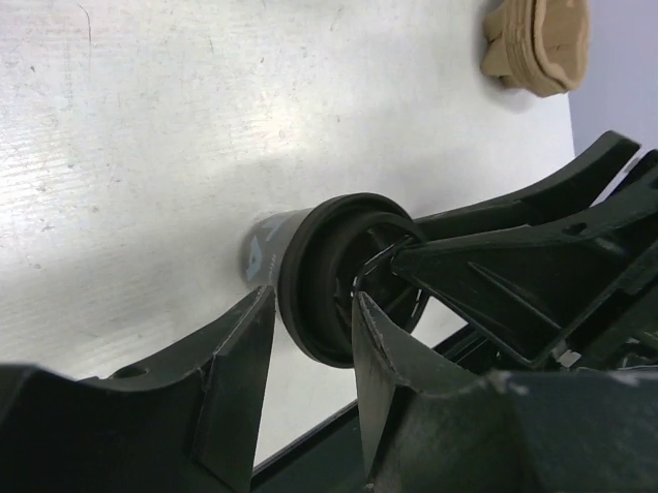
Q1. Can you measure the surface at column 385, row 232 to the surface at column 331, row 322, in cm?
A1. 5.0

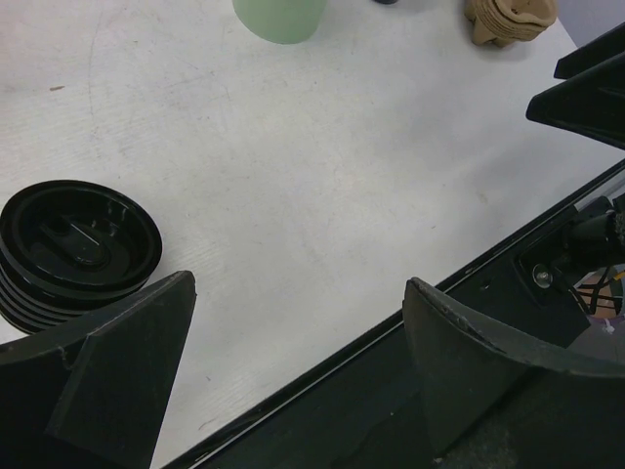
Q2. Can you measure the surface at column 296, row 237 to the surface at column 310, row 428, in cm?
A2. 17.9

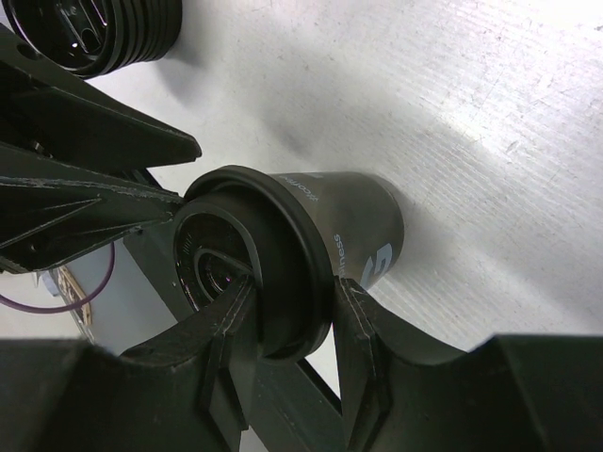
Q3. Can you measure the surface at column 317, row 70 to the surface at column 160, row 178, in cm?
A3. 24.3

